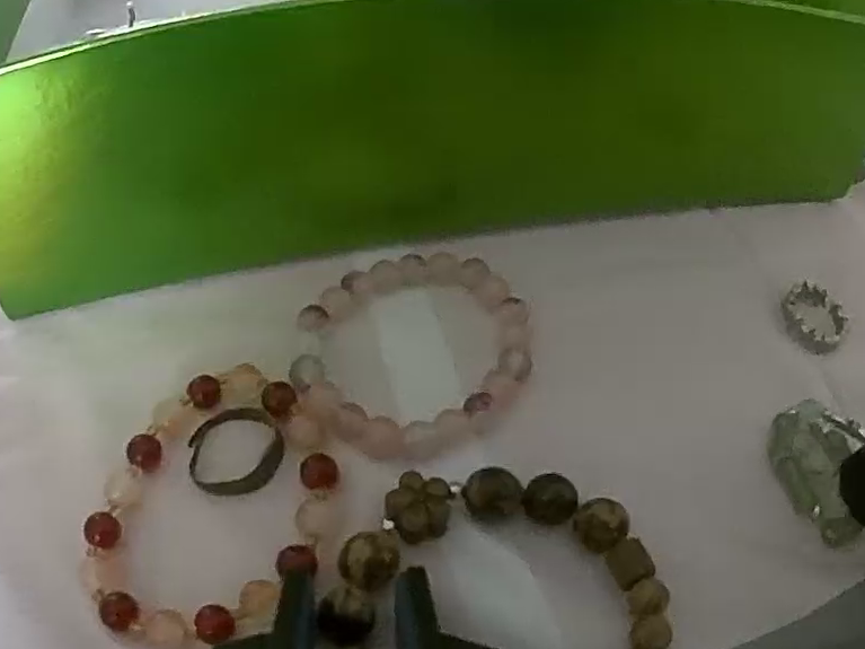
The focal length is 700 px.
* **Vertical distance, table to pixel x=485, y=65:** 2.1 in
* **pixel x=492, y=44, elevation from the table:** 2.3 in
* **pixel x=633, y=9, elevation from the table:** 2.6 in
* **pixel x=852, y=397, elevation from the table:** 0.0 in
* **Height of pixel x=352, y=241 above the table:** 0.0 in
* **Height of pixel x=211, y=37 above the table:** 2.6 in
